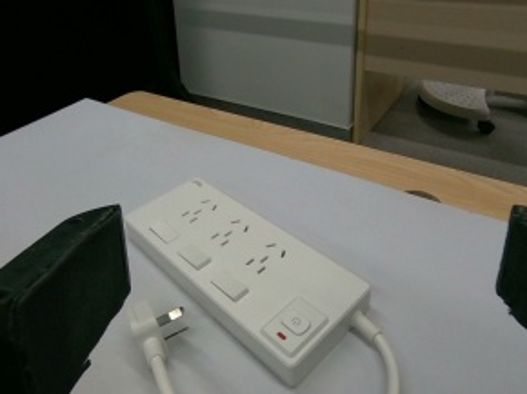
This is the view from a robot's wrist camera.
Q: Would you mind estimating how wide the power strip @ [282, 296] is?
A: 9 centimetres
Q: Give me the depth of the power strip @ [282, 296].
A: 28 centimetres
